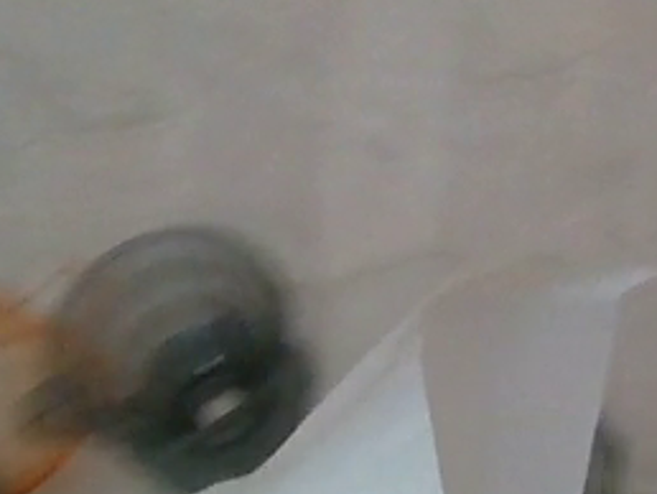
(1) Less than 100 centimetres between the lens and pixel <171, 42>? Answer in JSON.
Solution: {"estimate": true}
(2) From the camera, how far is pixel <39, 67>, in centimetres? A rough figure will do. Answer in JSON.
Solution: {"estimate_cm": 65}
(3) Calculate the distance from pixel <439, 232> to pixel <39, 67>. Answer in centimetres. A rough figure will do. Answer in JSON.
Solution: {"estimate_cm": 29}
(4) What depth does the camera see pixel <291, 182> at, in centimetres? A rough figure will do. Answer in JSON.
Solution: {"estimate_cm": 56}
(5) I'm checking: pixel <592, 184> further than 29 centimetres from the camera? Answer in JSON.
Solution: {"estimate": true}
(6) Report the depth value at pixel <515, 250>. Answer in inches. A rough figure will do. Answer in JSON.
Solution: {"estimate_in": 20}
